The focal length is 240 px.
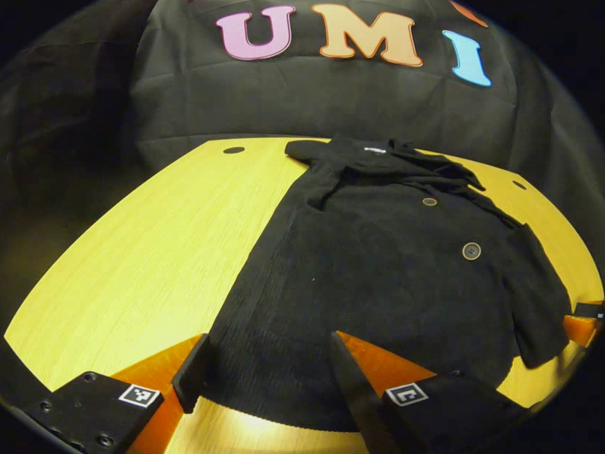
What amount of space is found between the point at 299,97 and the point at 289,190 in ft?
1.800

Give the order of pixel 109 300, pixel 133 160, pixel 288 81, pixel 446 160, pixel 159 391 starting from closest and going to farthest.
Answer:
pixel 159 391, pixel 109 300, pixel 446 160, pixel 288 81, pixel 133 160

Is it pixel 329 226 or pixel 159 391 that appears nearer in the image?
pixel 159 391

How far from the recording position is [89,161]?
45.5 centimetres

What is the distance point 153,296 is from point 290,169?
0.318m

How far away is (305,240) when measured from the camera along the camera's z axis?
224 millimetres

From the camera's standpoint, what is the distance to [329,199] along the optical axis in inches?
11.42

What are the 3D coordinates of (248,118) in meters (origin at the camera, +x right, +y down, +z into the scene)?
(-0.173, -0.432, 0.712)

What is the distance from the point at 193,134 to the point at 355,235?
2.646ft

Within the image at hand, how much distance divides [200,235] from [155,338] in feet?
0.454

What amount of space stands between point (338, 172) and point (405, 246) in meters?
0.157

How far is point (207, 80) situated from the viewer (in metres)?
0.635

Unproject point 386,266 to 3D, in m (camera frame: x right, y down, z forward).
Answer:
(0.078, 0.039, 0.199)

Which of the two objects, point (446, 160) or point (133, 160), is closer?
point (446, 160)

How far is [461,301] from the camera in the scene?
158 millimetres

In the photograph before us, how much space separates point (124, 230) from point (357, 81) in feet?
2.493

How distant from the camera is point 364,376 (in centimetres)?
8.4

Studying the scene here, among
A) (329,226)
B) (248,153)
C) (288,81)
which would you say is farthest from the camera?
(288,81)

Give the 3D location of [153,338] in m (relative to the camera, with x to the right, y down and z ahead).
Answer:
(-0.110, 0.096, 0.129)

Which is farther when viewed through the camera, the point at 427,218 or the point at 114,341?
the point at 427,218

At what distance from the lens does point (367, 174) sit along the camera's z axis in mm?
324

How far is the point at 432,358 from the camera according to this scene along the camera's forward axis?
0.396 feet

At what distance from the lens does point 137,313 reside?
5.70 inches
